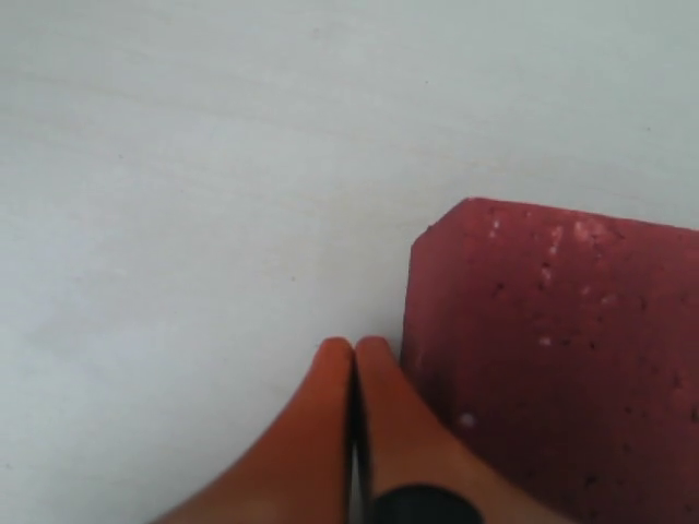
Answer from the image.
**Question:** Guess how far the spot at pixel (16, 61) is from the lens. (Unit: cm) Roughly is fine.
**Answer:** 14 cm

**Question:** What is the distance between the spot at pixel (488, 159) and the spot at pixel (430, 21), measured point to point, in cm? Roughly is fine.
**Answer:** 5 cm

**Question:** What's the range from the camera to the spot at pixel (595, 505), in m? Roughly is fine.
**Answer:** 0.10 m

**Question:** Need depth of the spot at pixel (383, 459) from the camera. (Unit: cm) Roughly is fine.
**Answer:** 7 cm

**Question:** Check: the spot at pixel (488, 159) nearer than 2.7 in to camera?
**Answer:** no

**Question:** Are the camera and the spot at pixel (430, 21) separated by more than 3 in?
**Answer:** yes

